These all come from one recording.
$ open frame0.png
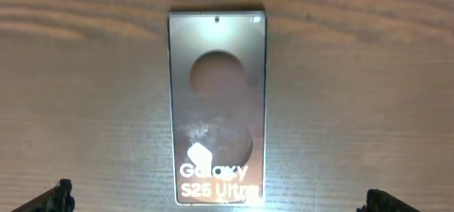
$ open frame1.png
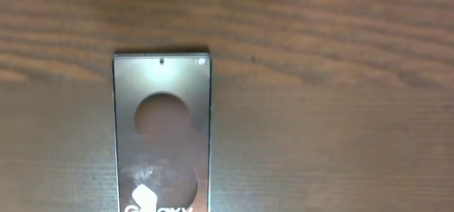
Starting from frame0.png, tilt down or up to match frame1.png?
up

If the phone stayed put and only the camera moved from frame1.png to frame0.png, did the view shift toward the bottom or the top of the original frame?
the bottom

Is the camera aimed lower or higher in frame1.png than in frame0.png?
higher

